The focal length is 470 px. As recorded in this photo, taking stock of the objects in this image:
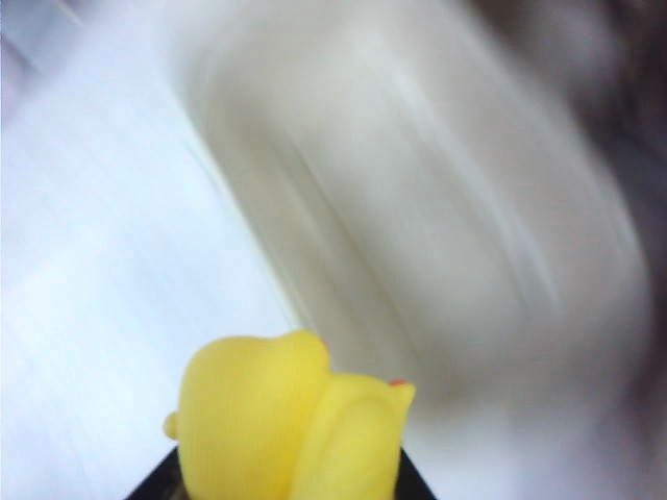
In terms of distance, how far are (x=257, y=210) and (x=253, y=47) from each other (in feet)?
0.331

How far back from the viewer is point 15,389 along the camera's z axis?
0.812ft

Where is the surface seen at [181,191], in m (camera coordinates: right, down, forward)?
(-0.086, -0.031, 0.258)

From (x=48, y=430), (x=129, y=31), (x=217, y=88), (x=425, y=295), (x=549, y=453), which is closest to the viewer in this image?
(x=549, y=453)

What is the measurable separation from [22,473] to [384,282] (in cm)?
20.0

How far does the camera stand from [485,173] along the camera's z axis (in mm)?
213

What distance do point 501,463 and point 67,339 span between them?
21.8 centimetres

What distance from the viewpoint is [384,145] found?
0.767ft

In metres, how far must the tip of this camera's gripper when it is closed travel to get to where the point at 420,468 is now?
0.114

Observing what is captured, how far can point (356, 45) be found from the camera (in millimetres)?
252

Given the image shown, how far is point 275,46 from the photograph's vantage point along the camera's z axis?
26.9 centimetres

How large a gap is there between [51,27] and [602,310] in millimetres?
373

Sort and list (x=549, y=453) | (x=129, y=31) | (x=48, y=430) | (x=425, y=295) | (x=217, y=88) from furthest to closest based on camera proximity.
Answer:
1. (x=129, y=31)
2. (x=217, y=88)
3. (x=48, y=430)
4. (x=425, y=295)
5. (x=549, y=453)

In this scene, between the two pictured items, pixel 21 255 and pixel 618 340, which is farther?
pixel 21 255

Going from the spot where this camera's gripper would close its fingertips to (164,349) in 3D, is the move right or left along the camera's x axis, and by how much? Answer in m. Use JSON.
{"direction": "left", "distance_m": 0.077}

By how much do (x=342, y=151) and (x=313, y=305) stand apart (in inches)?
3.12

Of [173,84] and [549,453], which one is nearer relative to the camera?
[549,453]

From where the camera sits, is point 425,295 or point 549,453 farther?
point 425,295

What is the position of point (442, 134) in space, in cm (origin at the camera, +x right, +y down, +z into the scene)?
(4.8, -5.4, 22.4)

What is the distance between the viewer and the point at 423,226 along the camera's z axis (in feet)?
0.707

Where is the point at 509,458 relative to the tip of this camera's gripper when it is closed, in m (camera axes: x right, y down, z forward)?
(0.074, 0.043, 0.087)

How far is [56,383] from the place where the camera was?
0.242 meters

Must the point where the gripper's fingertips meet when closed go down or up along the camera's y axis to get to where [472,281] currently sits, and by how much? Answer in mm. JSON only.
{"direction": "up", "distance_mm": 23}

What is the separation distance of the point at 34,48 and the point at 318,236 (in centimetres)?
25.3

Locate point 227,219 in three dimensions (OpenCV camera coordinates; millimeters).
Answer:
(-58, -15, 245)

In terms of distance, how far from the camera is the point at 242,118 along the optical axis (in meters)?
0.261

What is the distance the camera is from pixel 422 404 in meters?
0.195
